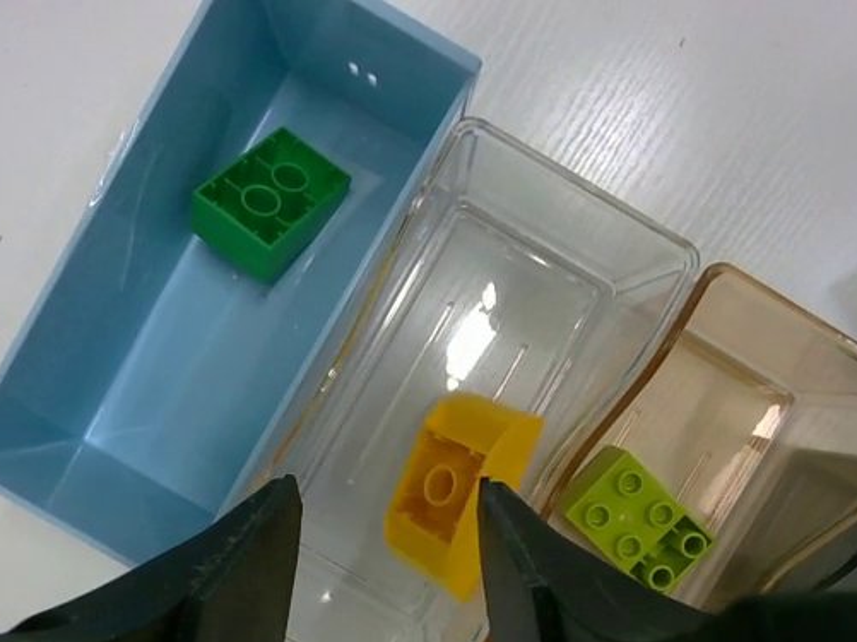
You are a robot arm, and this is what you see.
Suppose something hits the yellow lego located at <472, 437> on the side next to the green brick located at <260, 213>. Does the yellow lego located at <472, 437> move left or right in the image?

right

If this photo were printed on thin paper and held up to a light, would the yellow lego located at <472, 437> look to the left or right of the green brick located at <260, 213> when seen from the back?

left

